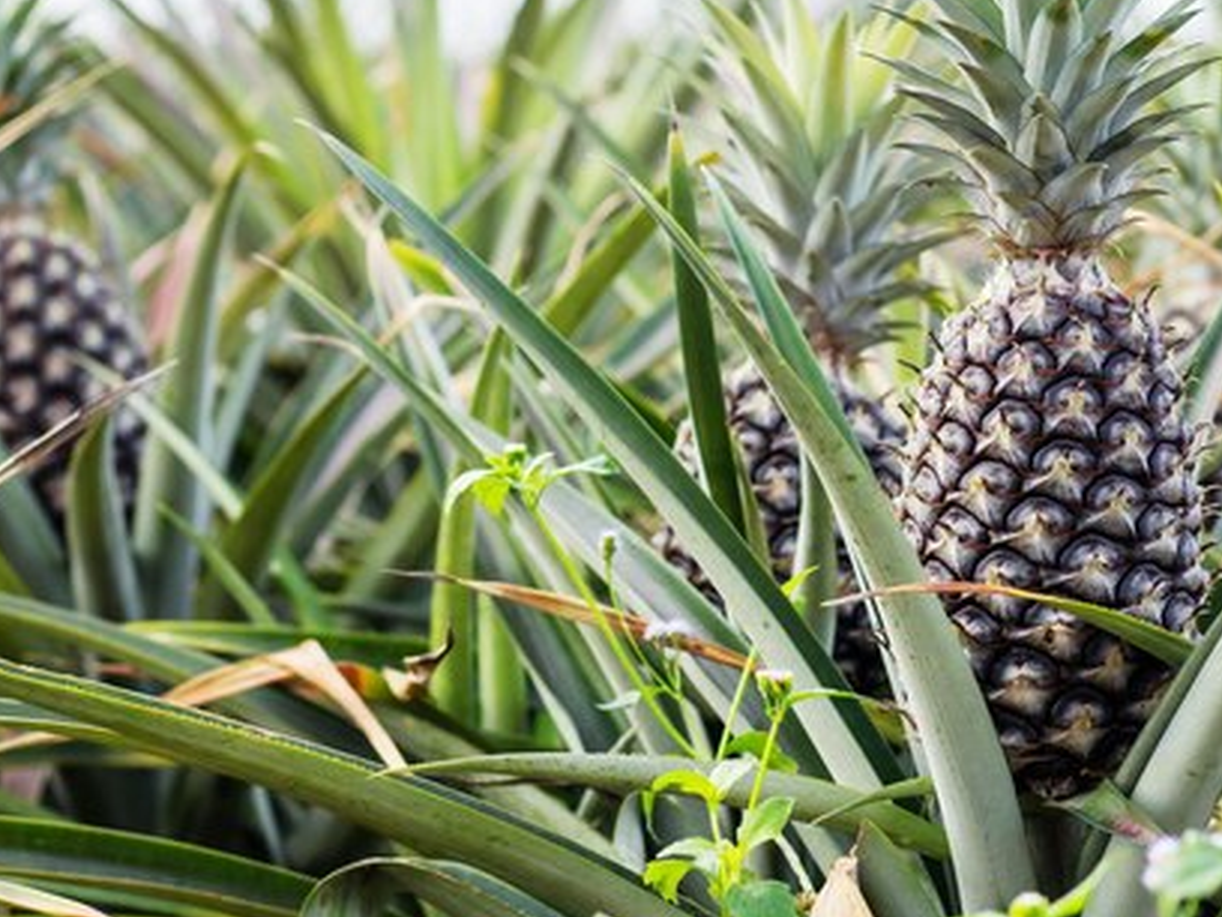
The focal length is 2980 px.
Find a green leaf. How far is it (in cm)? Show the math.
Pixel: (666, 483)
Edge pixels: (336, 142), (894, 771)
Size in the image = √((894 - 336)² + (771 - 142)²) = 841 px
True size ≈ 27.2 cm
Distance from the camera = focal length × true size / size in the image = 2980 × 27.2 / 841 = 96.4 cm
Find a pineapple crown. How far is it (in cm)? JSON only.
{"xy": [1046, 49], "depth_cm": 95.2}
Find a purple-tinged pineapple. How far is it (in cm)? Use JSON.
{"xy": [1049, 316], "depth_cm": 96.3}
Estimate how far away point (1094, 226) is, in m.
0.98
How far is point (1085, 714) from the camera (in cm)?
95.8
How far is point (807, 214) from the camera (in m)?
1.10
